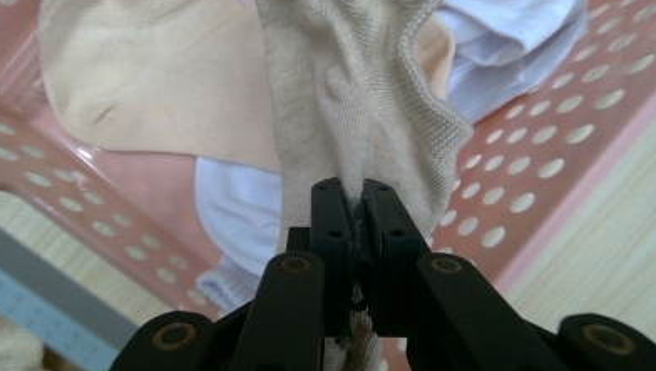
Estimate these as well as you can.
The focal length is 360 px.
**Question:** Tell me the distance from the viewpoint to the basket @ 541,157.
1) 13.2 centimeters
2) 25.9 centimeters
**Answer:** 1

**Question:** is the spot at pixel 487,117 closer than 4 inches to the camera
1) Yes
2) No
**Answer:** 2

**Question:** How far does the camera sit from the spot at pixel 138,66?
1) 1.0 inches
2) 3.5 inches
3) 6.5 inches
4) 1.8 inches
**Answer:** 3

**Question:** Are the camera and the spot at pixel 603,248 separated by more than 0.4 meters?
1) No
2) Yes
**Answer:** 1

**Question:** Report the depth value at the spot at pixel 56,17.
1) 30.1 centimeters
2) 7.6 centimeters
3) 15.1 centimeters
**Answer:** 3

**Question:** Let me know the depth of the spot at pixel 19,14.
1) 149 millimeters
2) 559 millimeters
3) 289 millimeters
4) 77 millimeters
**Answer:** 1

